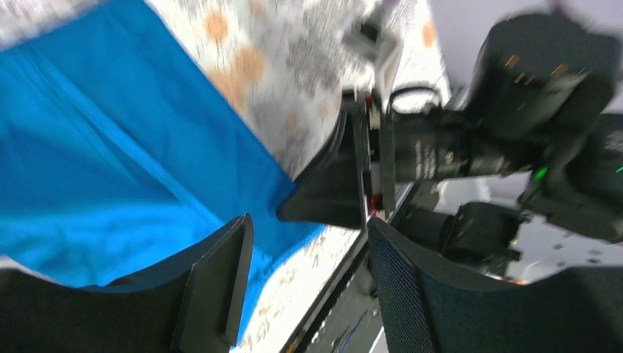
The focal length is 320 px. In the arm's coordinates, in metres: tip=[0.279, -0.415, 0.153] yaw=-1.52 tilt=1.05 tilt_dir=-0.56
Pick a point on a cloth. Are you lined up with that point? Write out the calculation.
Cloth: pixel (137, 165)
Spot straight below the gripper: (189, 194)
Offset right in the image ~ -0.036 m
Offset up in the image ~ 0.023 m
Image right, in the arm's axes = (cos(yaw), sin(yaw)) = (cos(-1.52), sin(-1.52)) = (0.051, -0.999)
Image up, in the arm's axes = (-sin(yaw), cos(yaw)) = (0.999, 0.051)
Move = offset right * image right + offset up * image up = -0.036 * (0.051, -0.999) + 0.023 * (0.999, 0.051) = (0.021, 0.037) m
Target = tip + move = (0.279, -0.415) + (0.021, 0.037) = (0.300, -0.378) m
Distance to move = sqrt(0.021**2 + 0.037**2) = 0.043 m
Lined up (within 0.02 m)? 0.043 >= 0.02, so no
